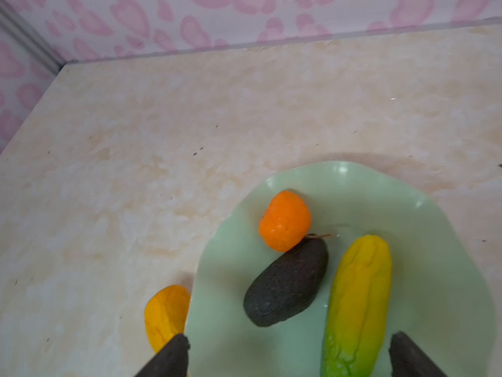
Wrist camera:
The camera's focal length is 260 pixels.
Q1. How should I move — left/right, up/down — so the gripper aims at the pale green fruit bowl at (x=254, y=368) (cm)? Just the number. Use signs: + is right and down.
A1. [-2.5, 12.9]

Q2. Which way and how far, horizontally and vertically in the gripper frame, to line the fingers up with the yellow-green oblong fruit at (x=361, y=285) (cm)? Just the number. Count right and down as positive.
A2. [6.1, 6.0]

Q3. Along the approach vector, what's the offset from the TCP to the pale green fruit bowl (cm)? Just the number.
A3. 7.3

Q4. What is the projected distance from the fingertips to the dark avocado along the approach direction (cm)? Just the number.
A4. 9.7

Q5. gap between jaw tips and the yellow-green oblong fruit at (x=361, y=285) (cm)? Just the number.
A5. 12.5

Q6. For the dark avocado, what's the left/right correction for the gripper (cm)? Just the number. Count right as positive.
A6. -0.1

